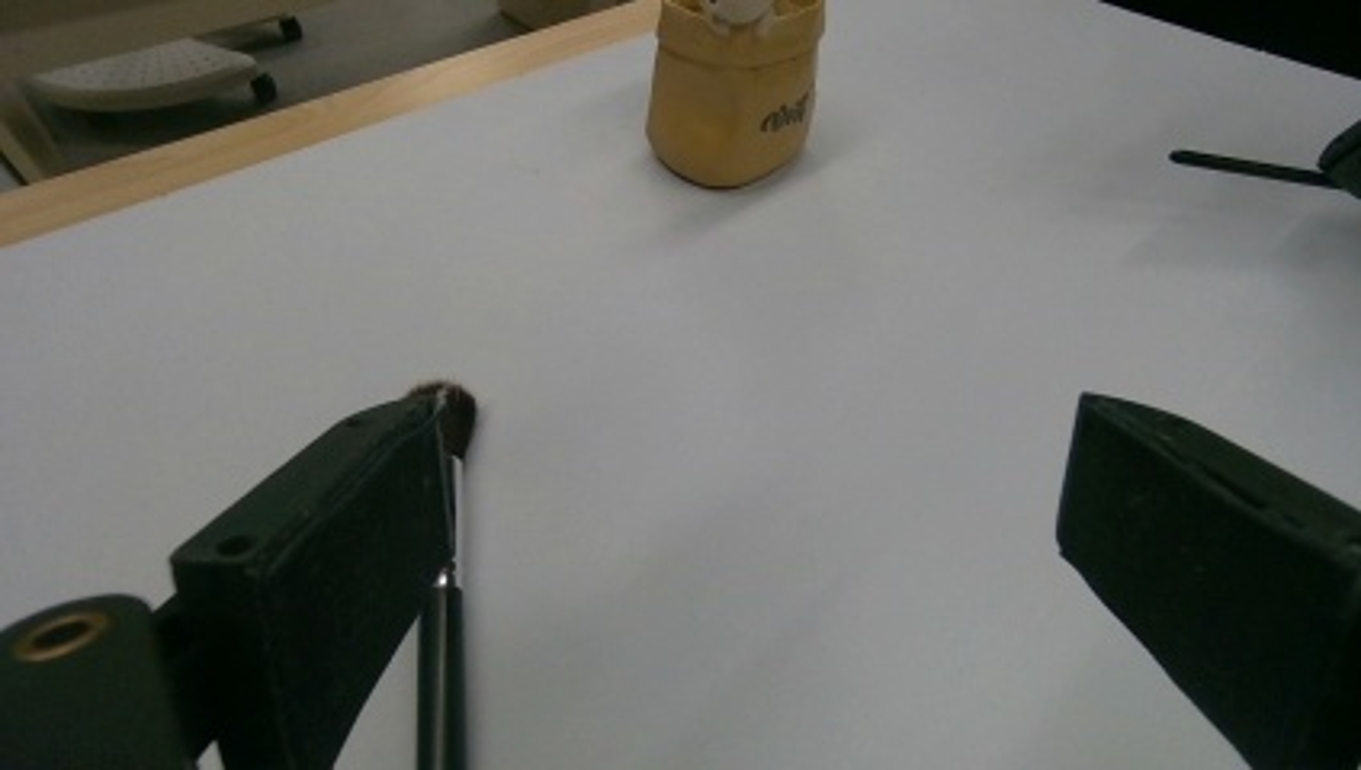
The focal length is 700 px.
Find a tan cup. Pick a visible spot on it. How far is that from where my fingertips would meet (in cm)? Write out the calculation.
Where the fingertips would meet: pixel (740, 430), depth ≈ 11.4 cm
Tan cup: pixel (730, 113), depth ≈ 31.3 cm
Forward = object depth − fingertip depth = 31.3 − 11.4 = 19.9 cm
Right of the fingertips ≈ 1.2 cm
Down from the fingertips ≈ -12.9 cm
Straight-line distance = √(forward² + right² + down²) = √(19.9² + 1.2² + (-12.9)²) = 23.7 cm
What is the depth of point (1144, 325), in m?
0.283
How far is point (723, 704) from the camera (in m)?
0.184
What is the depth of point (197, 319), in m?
0.281
